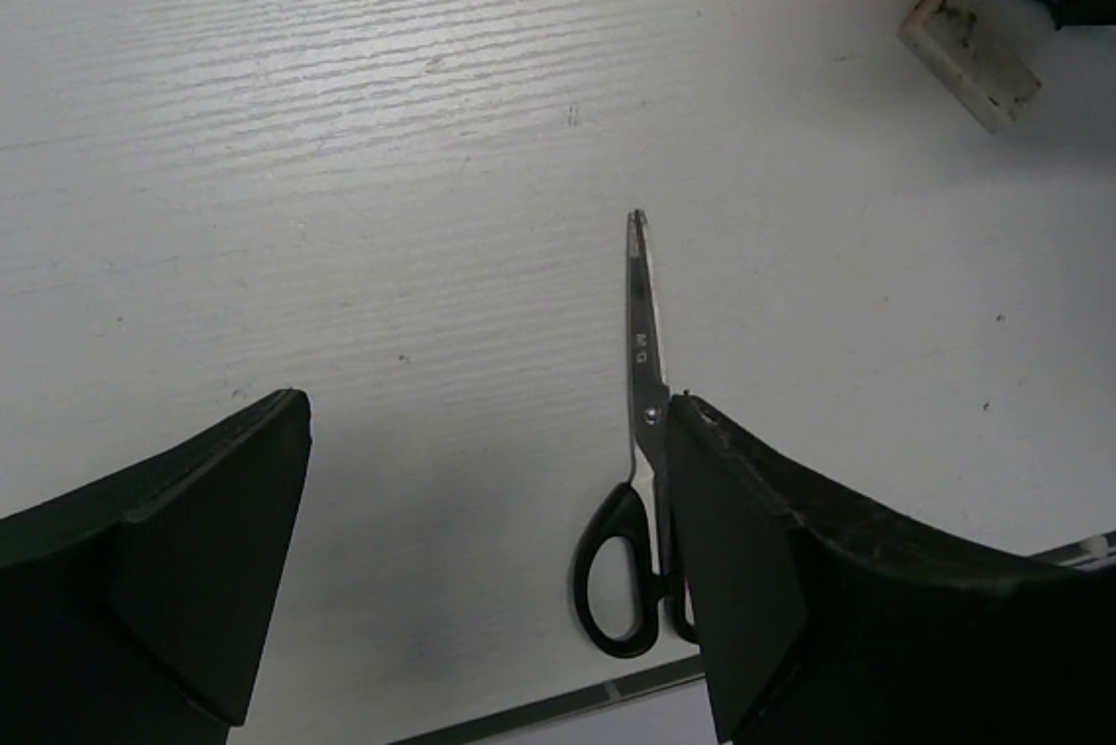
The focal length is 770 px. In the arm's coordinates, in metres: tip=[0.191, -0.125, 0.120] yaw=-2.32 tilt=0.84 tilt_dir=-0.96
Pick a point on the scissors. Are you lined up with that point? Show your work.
Scissors: pixel (633, 514)
Where the gripper would land, going straight down: (423, 352)
Offset right in the picture ≈ 0.073 m
Offset up in the picture ≈ -0.059 m
Picture right, in the arm's axes = (cos(yaw), sin(yaw)) = (cos(-2.32), sin(-2.32)) = (-0.681, -0.732)
Picture up, in the arm's axes = (-sin(yaw), cos(yaw)) = (0.732, -0.681)
Move = offset right × picture right + offset up × picture up = 0.073 × (-0.681, -0.732) + (-0.059) × (0.732, -0.681) = (-0.093, -0.013) m
Target = tip + move = (0.191, -0.125) + (-0.093, -0.013) = (0.098, -0.138) m
Length of the move = √((-0.093)² + (-0.013)²) = 0.094 m
Lined up (within 0.02 m)? 0.094 ≥ 0.02, so no
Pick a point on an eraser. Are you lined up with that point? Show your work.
Eraser: pixel (944, 30)
Where the gripper would land, going straight down: (423, 352)
Offset right in the picture ≈ 0.182 m
Offset up in the picture ≈ 0.113 m
Picture right, in the arm's axes = (cos(yaw), sin(yaw)) = (cos(-2.32), sin(-2.32)) = (-0.681, -0.732)
Picture up, in the arm's axes = (-sin(yaw), cos(yaw)) = (0.732, -0.681)
Move = offset right × picture right + offset up × picture up = 0.182 × (-0.681, -0.732) + 0.113 × (0.732, -0.681) = (-0.041, -0.210) m
Target = tip + move = (0.191, -0.125) + (-0.041, -0.210) = (0.150, -0.335) m
Length of the move = √((-0.041)² + (-0.210)²) = 0.214 m
Lined up (within 0.02 m)? 0.214 ≥ 0.02, so no
